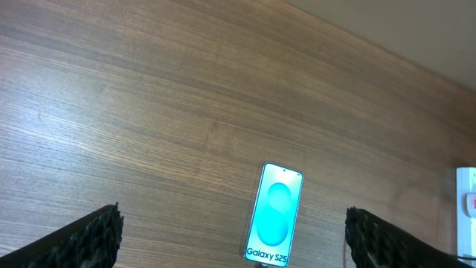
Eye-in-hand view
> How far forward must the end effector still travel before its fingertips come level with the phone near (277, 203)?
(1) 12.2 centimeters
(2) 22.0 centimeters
2
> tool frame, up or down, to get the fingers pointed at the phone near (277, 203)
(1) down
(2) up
1
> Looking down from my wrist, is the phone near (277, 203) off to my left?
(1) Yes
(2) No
2
